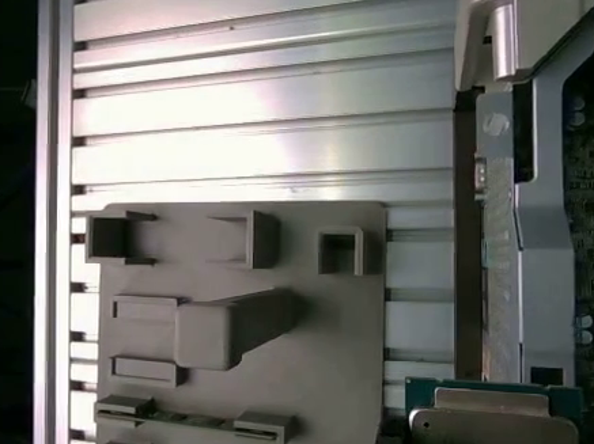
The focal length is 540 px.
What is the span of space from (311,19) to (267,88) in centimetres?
5.3

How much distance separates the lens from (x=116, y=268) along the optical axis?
14.64 inches

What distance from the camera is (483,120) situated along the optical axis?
194 mm

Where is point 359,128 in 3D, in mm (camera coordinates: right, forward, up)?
(39, 342, 58)

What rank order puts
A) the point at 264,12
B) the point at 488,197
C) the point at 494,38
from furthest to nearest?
the point at 264,12 → the point at 488,197 → the point at 494,38

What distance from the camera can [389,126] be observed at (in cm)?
33.8

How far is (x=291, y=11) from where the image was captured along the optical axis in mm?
359

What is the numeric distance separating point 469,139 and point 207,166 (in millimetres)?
168

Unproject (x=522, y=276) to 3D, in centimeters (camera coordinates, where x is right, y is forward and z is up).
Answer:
(7.1, 17.3, -1.7)

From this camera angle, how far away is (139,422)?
1.123 ft

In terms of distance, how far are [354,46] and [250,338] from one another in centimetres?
19.9

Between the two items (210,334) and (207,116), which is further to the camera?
(207,116)

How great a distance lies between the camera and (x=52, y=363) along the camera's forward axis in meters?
0.382

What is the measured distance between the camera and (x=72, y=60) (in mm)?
399

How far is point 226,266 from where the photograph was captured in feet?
1.144

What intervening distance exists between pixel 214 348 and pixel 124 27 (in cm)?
27.2

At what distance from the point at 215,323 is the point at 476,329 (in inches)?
5.94

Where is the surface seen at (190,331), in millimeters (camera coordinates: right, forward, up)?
(-45, 225, -47)

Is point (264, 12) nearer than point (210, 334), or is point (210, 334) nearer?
point (210, 334)

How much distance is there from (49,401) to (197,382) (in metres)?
0.123

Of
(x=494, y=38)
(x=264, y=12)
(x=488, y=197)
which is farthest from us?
(x=264, y=12)

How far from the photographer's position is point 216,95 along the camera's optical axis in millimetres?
368

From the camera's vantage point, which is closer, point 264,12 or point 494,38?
point 494,38
